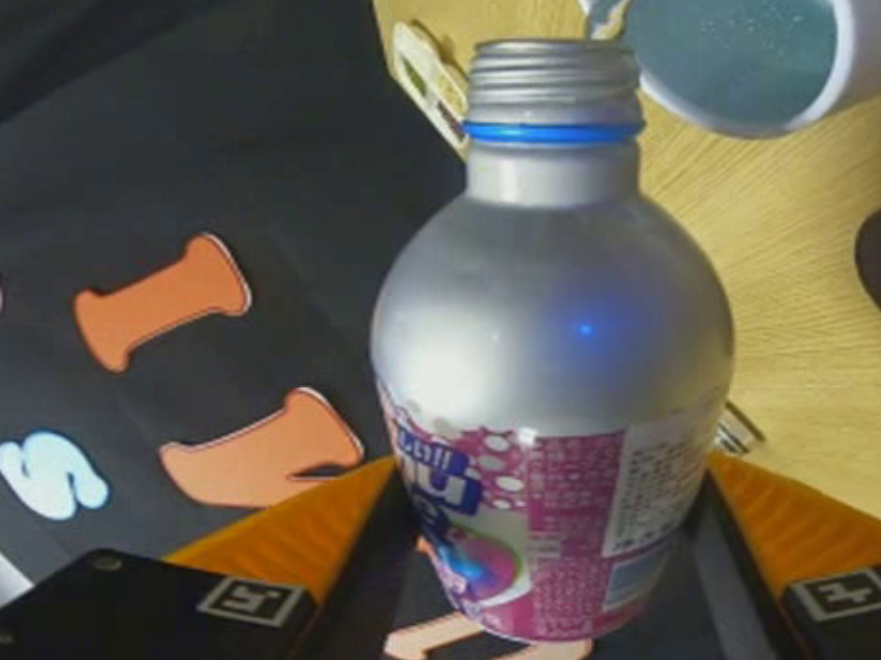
From the camera, how far is the silver bottle at column 553, row 336? (Unit: centimeters) Just the number. Answer: 8.9
Set the gripper width for the silver bottle at column 553, row 336: how wide is it? (Unit: centimeters) Just the number. Answer: 5.9
